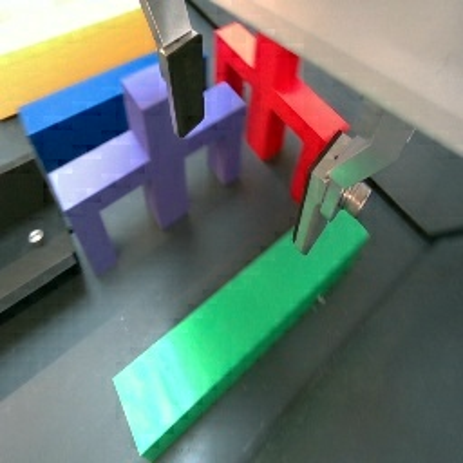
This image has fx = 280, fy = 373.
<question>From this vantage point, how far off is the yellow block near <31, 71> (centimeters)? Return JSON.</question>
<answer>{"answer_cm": 30.6}</answer>
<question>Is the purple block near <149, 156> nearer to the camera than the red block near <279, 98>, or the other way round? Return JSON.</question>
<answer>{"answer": "purple block"}</answer>
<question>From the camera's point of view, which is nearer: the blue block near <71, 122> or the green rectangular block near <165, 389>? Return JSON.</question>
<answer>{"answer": "green rectangular block"}</answer>
